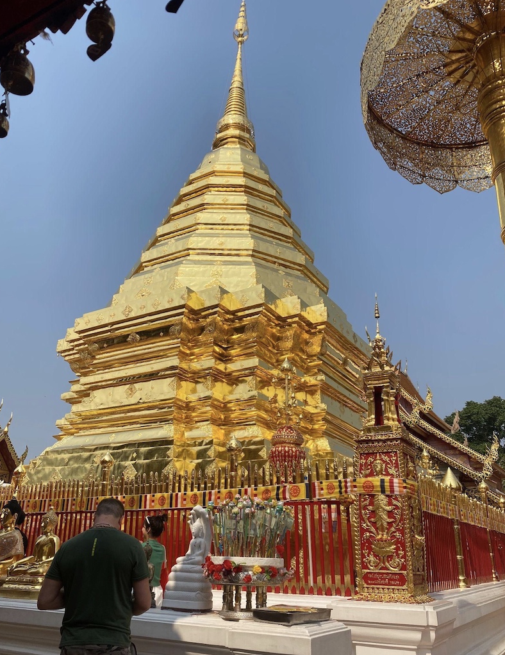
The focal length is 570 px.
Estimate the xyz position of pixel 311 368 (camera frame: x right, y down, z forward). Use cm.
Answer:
(112, 77, 1072)

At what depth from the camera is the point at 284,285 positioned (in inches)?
451

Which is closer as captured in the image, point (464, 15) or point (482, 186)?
point (464, 15)

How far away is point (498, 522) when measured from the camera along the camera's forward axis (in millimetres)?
8521

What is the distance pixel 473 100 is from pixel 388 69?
4.43 feet

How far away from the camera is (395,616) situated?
159 inches

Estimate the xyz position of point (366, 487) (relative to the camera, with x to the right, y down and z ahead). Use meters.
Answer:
(0.95, 1.32, 4.70)

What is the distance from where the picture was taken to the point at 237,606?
352 cm

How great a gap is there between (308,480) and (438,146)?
6389 millimetres

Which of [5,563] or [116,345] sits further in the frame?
[116,345]

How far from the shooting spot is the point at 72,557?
256cm

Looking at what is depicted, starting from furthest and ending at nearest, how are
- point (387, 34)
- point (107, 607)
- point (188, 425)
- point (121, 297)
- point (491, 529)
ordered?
point (121, 297) > point (188, 425) > point (491, 529) > point (387, 34) > point (107, 607)

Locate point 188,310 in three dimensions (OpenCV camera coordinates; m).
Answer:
(-1.15, -0.31, 10.24)

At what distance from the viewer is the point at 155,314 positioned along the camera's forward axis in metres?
10.5

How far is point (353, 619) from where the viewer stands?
4160mm

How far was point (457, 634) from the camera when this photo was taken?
16.0 feet

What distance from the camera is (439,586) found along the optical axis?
553cm

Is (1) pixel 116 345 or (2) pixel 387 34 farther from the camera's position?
(1) pixel 116 345

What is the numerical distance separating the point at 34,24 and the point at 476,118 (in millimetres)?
6876

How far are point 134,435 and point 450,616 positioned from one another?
6.17 m

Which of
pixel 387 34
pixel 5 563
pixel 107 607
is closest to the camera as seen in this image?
pixel 107 607

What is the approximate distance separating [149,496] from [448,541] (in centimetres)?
324

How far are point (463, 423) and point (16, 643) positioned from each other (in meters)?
33.7
